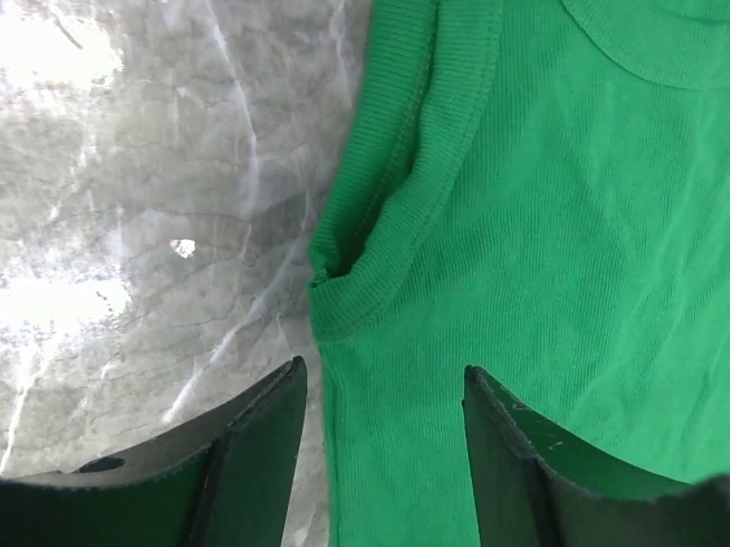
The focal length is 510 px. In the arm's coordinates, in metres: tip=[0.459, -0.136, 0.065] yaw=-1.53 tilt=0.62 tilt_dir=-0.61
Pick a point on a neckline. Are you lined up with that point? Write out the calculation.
Neckline: pixel (669, 48)
Going straight down, the gripper lands at: (348, 328)
Offset right in the picture ≈ 0.135 m
Offset up in the picture ≈ 0.094 m
Picture right, in the arm's axes = (cos(yaw), sin(yaw)) = (cos(-1.53), sin(-1.53)) = (0.041, -0.999)
Picture up, in the arm's axes = (-sin(yaw), cos(yaw)) = (0.999, 0.041)
Move = offset right × picture right + offset up × picture up = 0.135 × (0.041, -0.999) + 0.094 × (0.999, 0.041) = (0.099, -0.131) m
New position = tip + move = (0.459, -0.136) + (0.099, -0.131) = (0.558, -0.267) m
Length of the move = √(0.099² + (-0.131)²) = 0.164 m
Lined up (within 0.02 m)? 0.164 ≥ 0.02, so no
